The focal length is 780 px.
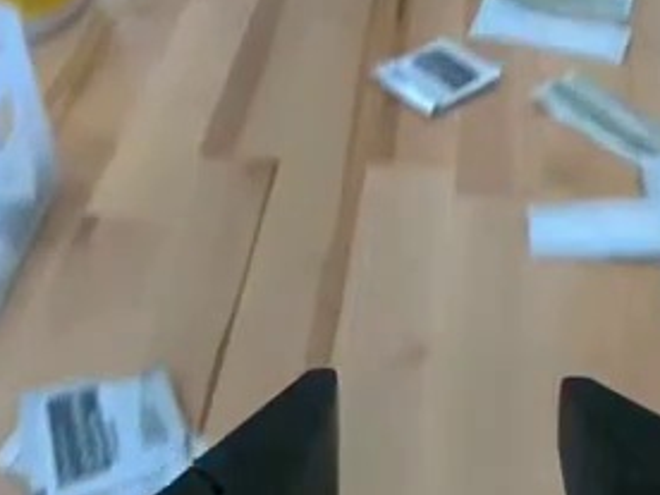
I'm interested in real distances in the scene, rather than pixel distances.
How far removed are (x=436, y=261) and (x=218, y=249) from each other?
98mm

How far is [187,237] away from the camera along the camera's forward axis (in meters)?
0.36

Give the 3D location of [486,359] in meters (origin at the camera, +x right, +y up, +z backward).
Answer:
(0.062, -0.044, -0.301)

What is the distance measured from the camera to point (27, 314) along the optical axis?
1.112 ft

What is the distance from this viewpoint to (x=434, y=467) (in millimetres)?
272

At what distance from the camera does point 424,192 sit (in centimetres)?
36.8

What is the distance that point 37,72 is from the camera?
0.46m

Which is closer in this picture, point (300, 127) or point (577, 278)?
point (577, 278)

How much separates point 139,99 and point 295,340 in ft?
0.63

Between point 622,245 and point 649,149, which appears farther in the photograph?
point 649,149

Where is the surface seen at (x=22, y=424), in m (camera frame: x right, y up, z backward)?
(-0.115, -0.067, -0.298)

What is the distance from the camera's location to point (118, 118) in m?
0.43

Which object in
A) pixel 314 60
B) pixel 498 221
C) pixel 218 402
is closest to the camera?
pixel 218 402

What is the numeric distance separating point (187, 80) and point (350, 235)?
156 mm

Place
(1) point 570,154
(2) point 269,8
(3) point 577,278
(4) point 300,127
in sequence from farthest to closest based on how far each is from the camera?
(2) point 269,8
(4) point 300,127
(1) point 570,154
(3) point 577,278

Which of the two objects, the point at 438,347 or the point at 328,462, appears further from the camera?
the point at 438,347

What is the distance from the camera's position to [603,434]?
0.09 m

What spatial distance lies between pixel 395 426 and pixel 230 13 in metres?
0.31

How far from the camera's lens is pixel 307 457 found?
0.08 metres

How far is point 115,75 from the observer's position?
45.6cm

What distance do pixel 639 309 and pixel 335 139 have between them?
0.17 meters

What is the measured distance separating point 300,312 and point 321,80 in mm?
163

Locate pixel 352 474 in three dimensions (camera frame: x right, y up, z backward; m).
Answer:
(0.008, -0.081, -0.274)
